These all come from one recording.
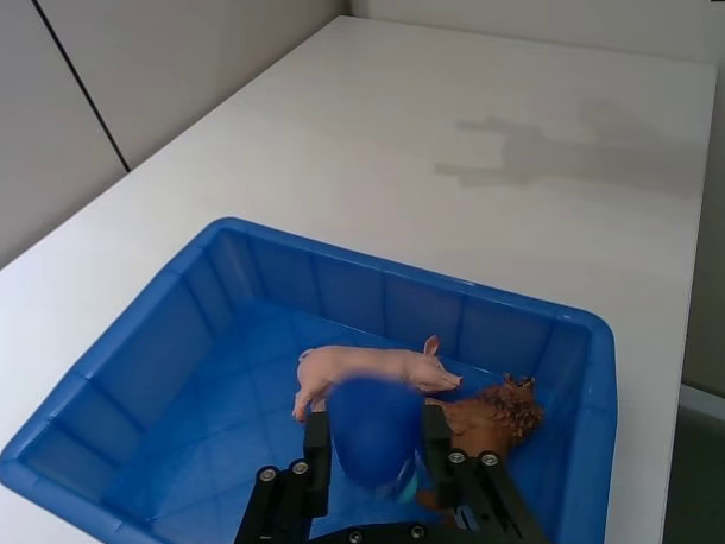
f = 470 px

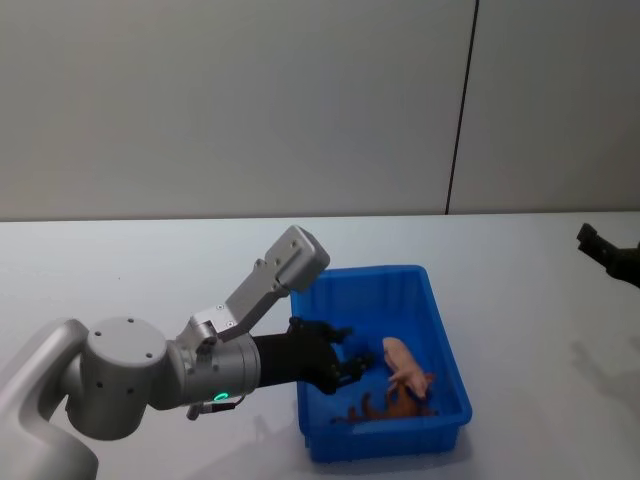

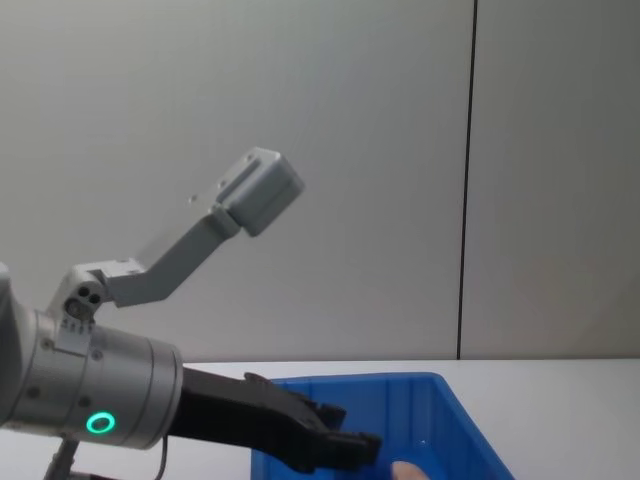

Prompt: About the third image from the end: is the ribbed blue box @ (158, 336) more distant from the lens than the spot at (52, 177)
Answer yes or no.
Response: no

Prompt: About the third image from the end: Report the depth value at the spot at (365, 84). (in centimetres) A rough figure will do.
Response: 55 cm

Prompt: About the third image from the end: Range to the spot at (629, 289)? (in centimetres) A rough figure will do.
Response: 33 cm

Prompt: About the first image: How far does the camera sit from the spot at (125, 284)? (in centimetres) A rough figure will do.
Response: 36 cm

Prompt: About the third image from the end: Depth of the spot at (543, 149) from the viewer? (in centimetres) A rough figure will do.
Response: 44 cm

